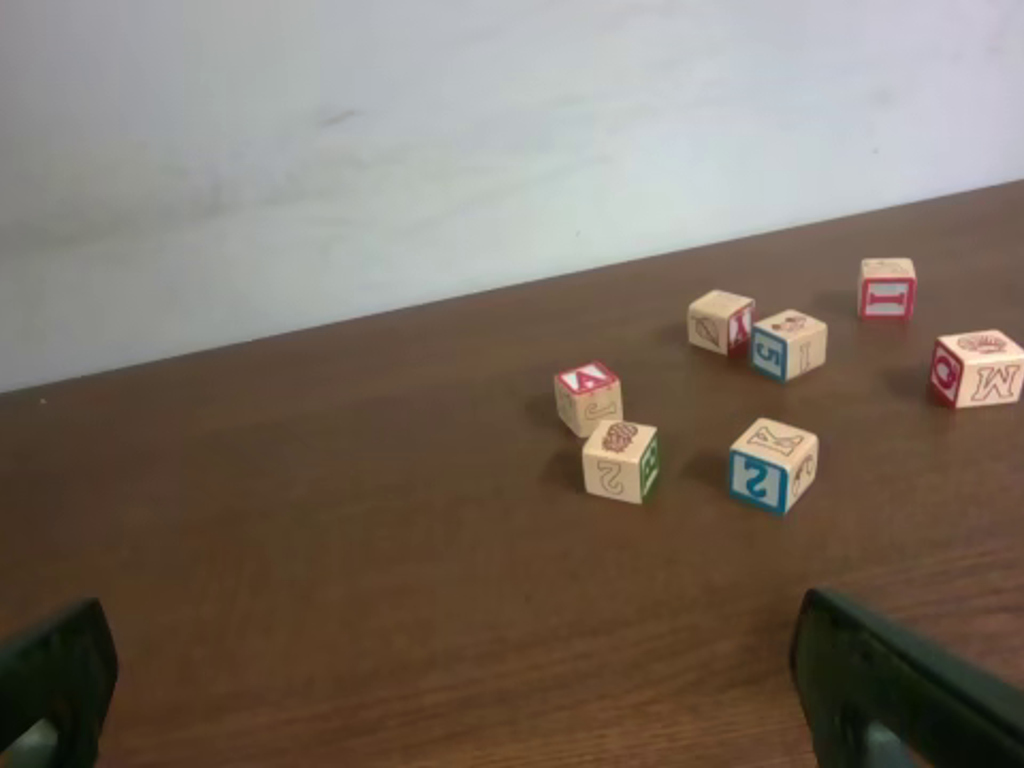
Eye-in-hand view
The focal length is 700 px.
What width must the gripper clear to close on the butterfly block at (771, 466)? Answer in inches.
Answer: 1.7 inches
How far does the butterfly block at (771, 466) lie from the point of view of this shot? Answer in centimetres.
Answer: 32.3 centimetres
